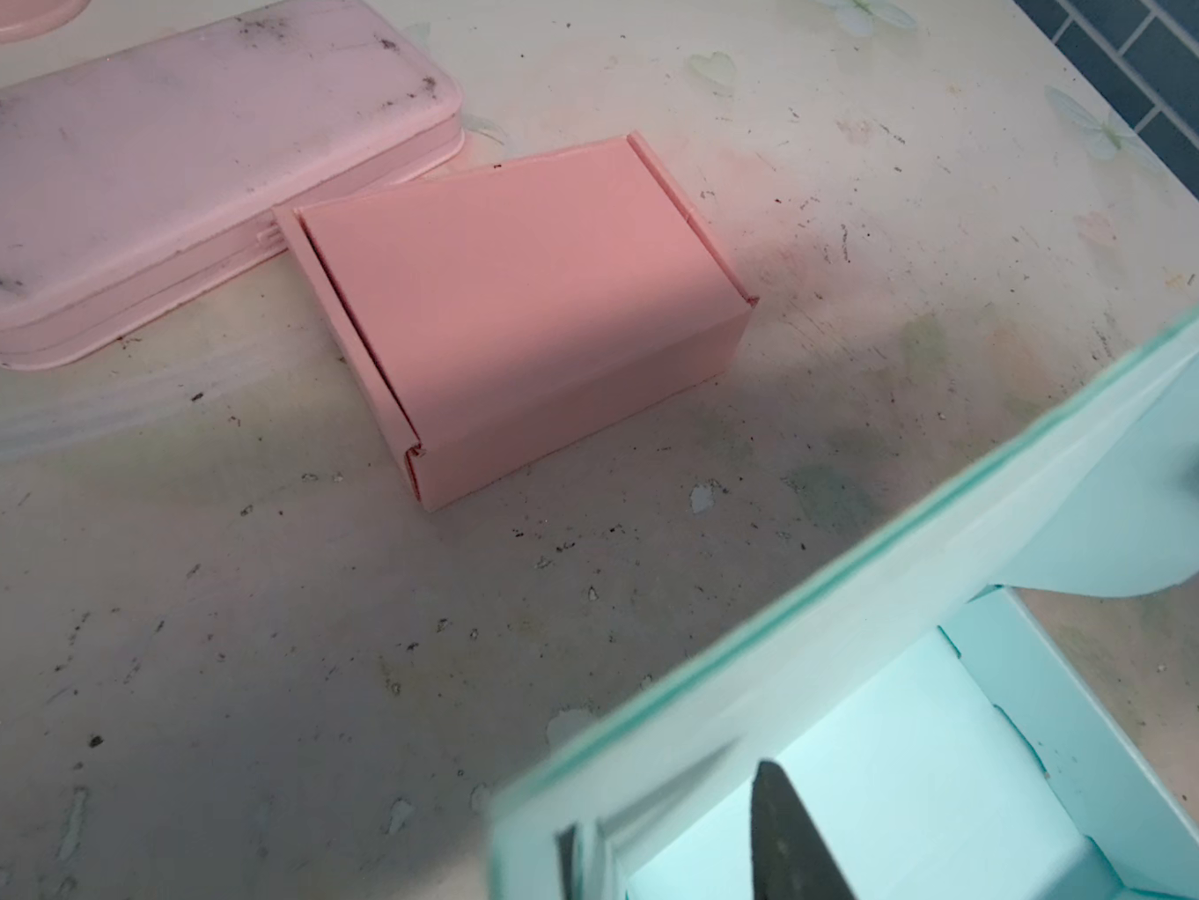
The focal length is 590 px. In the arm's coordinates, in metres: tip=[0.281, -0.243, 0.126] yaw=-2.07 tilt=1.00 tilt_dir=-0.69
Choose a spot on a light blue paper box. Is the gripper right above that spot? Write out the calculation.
Light blue paper box: pixel (988, 805)
Going straight down, the gripper lands at: (560, 799)
Error right in the image ≈ 0.163 m
Error up in the image ≈ -0.004 m
Image right, in the arm's axes = (cos(yaw), sin(yaw)) = (cos(-2.07), sin(-2.07)) = (-0.479, -0.878)
Image up, in the arm's axes = (-sin(yaw), cos(yaw)) = (0.878, -0.479)
Move = error right · image right + error up · image up = 0.163 · (-0.479, -0.878) + (-0.004) · (0.878, -0.479) = (-0.082, -0.141) m
Goal = tip + move = (0.281, -0.243) + (-0.082, -0.141) = (0.199, -0.384) m
Length of the move = √((-0.082)² + (-0.141)²) = 0.163 m
Lined up (within 0.02 m)? 0.163 ≥ 0.02, so no
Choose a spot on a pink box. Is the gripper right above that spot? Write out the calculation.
Pink box: pixel (530, 295)
Going straight down, the gripper lands at: (560, 799)
Error right in the image ≈ -0.031 m
Error up in the image ≈ 0.154 m
Image right, in the arm's axes = (cos(yaw), sin(yaw)) = (cos(-2.07), sin(-2.07)) = (-0.479, -0.878)
Image up, in the arm's axes = (-sin(yaw), cos(yaw)) = (0.878, -0.479)
Move = error right · image right + error up · image up = -0.031 · (-0.479, -0.878) + 0.154 · (0.878, -0.479) = (0.150, -0.047) m
Goal = tip + move = (0.281, -0.243) + (0.150, -0.047) = (0.431, -0.290) m
Length of the move = √(0.150² + (-0.047)²) = 0.157 m
Lined up (within 0.02 m)? 0.157 ≥ 0.02, so no
